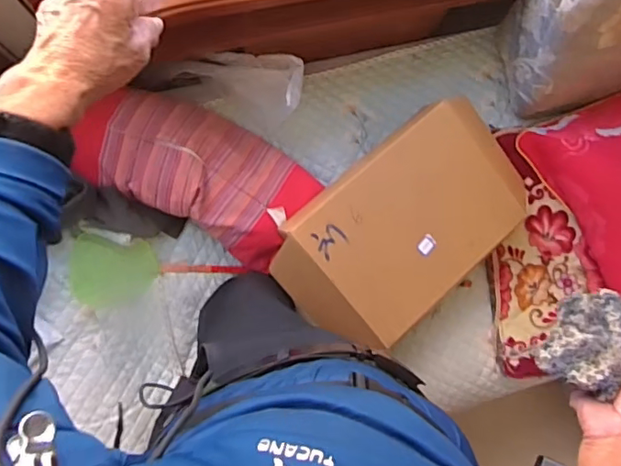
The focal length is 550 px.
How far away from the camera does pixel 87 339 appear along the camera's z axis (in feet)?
3.272

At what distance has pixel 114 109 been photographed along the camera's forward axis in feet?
3.181

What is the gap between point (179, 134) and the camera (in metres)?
0.931

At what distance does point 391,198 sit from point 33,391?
672 millimetres

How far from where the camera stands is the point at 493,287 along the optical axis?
1055 millimetres

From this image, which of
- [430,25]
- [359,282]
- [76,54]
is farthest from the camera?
[430,25]

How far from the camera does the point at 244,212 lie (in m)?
0.950

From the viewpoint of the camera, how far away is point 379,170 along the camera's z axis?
2.978 feet

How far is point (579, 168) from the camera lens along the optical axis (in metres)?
1.012

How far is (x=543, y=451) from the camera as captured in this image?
1.247 m

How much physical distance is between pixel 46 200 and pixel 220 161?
53.7 cm

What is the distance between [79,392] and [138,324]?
14.7cm

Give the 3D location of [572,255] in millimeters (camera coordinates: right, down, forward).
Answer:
(527, 45, 1073)

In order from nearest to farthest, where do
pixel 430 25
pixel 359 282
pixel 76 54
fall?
pixel 76 54
pixel 359 282
pixel 430 25

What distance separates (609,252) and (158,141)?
0.862 m

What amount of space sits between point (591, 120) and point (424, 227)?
0.409 m

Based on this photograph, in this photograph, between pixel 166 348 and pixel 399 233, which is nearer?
pixel 399 233

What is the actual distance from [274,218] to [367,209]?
165 mm

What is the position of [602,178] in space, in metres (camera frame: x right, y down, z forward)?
(0.548, -0.102, 0.999)

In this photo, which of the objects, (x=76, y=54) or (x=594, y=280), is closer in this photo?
(x=76, y=54)

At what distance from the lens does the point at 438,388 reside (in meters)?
1.055

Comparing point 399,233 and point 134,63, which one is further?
point 399,233

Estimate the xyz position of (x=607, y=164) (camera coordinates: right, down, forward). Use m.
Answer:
(0.552, -0.127, 0.987)
